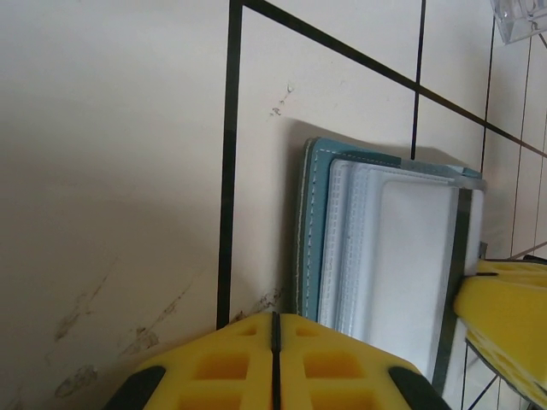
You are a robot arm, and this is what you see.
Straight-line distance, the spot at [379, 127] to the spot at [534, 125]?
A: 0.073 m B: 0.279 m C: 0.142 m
B
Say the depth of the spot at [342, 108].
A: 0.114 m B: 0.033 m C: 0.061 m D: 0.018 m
A
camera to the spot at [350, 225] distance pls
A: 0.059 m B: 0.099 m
B
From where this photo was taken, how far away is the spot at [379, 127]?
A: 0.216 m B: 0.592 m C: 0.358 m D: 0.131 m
D
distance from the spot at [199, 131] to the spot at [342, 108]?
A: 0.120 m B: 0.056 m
B
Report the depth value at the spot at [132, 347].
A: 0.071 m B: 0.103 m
A
